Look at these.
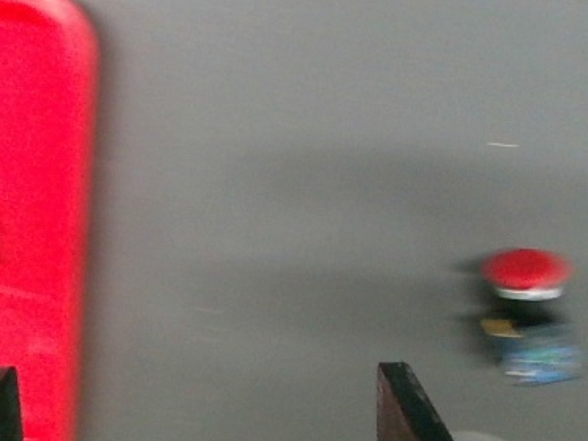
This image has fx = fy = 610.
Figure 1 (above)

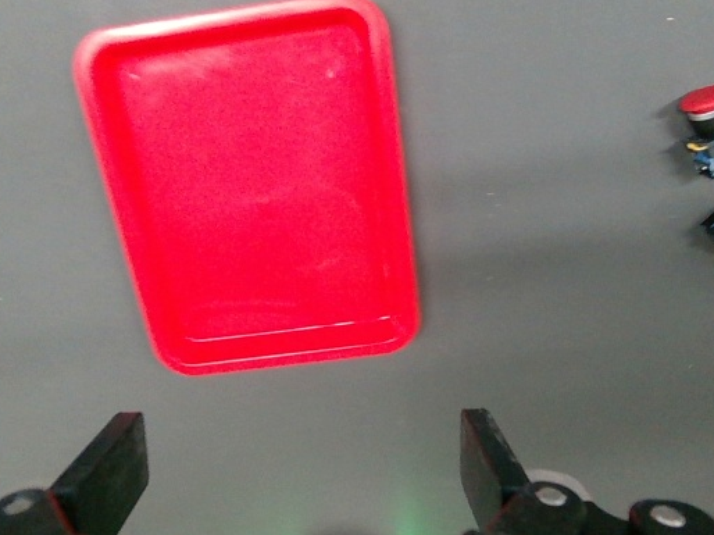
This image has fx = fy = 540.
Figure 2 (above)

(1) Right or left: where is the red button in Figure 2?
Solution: right
